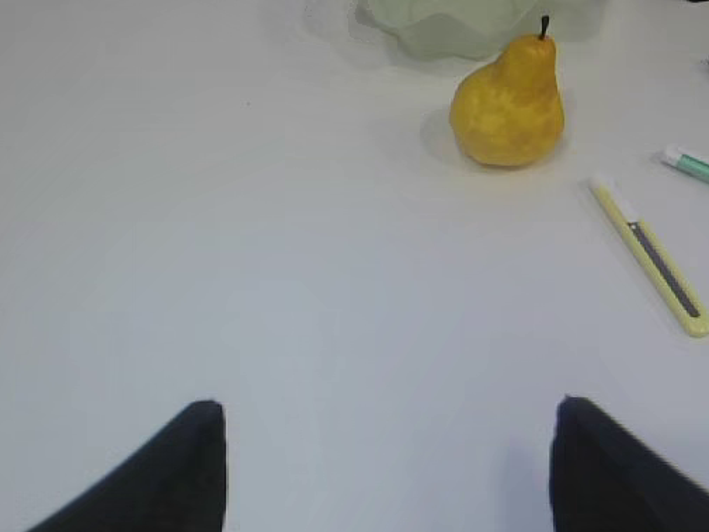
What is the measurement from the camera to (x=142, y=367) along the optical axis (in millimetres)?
403

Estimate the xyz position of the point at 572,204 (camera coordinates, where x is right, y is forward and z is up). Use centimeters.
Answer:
(14.4, 45.4, 4.1)

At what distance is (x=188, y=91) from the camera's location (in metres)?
0.56

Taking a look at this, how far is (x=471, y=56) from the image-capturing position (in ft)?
1.83

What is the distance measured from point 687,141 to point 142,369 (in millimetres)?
392

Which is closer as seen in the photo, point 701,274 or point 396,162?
point 701,274

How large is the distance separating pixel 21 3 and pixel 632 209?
22.77 inches

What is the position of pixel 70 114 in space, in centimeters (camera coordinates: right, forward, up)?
(-22.3, 55.4, 11.9)

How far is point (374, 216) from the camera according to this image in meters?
0.46

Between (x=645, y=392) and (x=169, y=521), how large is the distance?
12.94 inches

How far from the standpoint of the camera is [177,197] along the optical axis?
0.49 m

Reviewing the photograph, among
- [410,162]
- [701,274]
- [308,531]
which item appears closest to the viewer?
[308,531]

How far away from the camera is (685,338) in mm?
384

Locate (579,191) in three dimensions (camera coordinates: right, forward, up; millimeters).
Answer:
(151, 460, 50)

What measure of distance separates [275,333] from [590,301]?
0.19 meters

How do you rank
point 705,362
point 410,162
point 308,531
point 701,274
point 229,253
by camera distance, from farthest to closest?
point 410,162 > point 229,253 > point 701,274 > point 705,362 > point 308,531

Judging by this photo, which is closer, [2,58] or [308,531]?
[308,531]

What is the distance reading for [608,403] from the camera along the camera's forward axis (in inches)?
14.32

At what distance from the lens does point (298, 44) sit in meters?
0.59

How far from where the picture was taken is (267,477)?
1.167ft

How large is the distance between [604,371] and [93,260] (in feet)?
1.06

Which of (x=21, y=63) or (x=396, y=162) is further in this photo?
(x=21, y=63)

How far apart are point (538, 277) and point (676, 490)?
1.122ft
